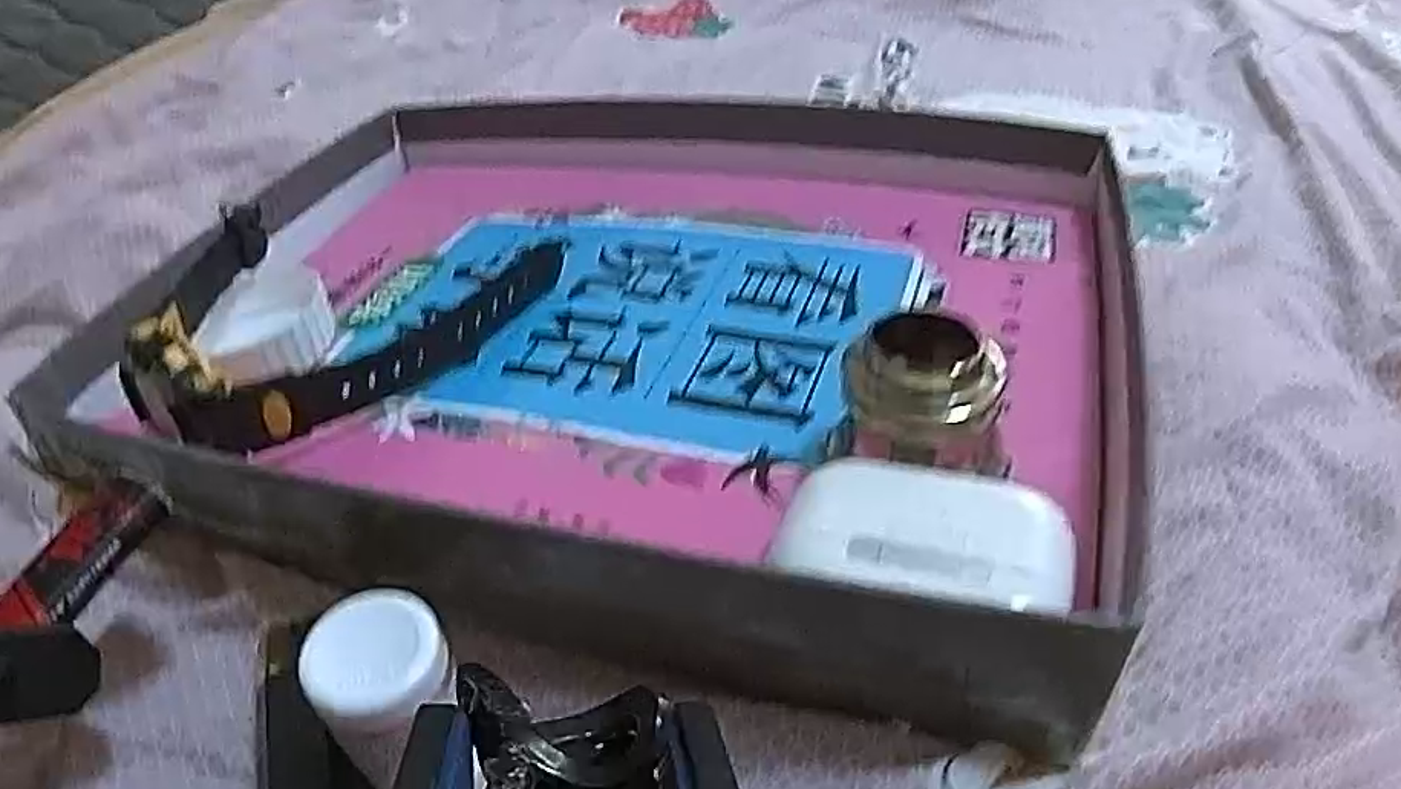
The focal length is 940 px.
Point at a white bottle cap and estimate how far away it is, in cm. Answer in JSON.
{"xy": [378, 659], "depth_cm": 16.3}
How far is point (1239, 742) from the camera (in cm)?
13.6
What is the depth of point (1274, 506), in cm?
18.2
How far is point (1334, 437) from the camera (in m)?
0.196
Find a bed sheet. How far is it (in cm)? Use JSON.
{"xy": [1331, 161], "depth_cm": 28.8}
